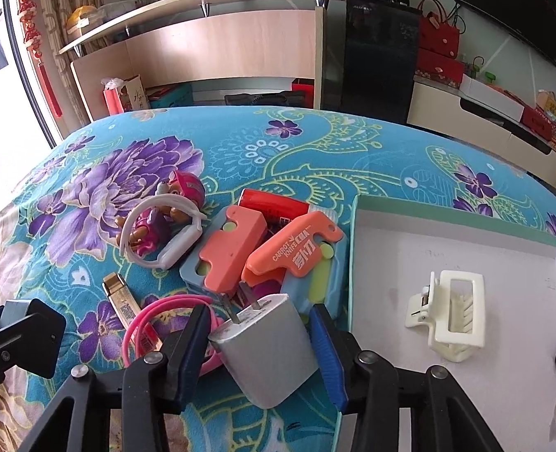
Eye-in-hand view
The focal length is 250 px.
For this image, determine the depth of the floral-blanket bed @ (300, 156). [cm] 25.3 cm
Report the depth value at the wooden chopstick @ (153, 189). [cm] Not found
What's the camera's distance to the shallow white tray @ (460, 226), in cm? 17.2 cm
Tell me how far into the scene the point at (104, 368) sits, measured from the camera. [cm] 11.2 cm
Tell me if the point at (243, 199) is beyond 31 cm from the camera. No
